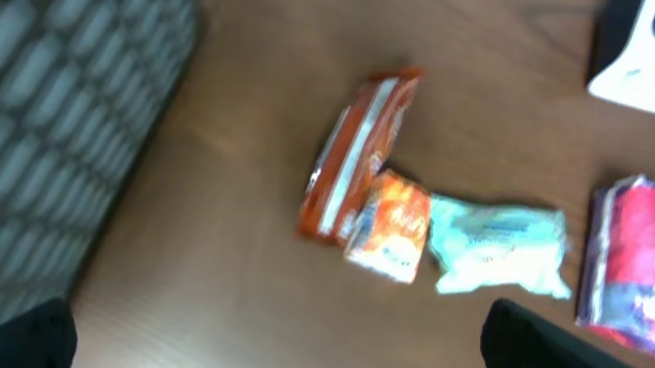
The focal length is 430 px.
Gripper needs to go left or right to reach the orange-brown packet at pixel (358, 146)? right
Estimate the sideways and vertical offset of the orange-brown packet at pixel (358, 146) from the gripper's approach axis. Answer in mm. right by 67 millimetres; down by 60 millimetres
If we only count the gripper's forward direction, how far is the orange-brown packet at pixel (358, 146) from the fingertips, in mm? 250 millimetres
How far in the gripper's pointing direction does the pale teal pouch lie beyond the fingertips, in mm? 197 millimetres
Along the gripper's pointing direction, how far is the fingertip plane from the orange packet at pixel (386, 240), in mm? 201 millimetres
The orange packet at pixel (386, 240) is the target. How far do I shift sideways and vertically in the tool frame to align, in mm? right by 86 millimetres; down by 118 millimetres
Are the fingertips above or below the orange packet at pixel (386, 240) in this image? below
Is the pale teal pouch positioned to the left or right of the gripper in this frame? right
